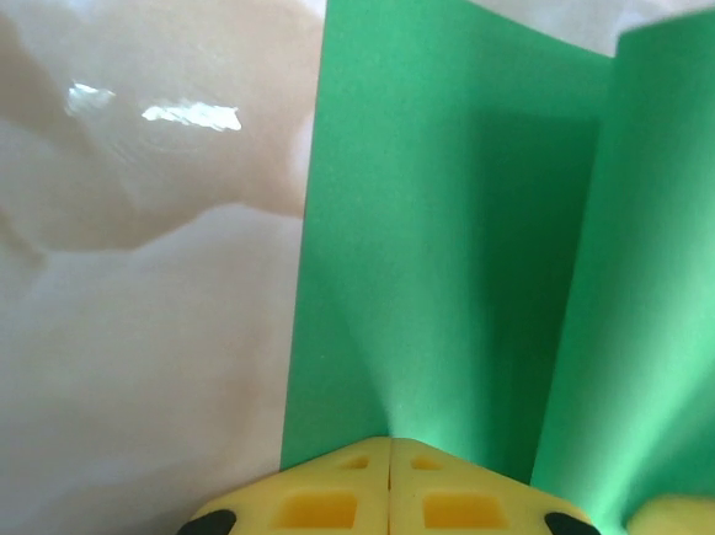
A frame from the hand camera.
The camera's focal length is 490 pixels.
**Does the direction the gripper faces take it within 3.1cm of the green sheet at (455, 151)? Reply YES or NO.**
NO

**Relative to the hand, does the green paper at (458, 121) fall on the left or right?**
right

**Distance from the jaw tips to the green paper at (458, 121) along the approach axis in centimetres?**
0.9cm

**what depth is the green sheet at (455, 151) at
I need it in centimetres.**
7.6cm

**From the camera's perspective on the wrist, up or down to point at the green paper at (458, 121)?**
up

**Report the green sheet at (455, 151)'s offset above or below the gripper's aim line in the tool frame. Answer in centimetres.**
up: 5.7cm

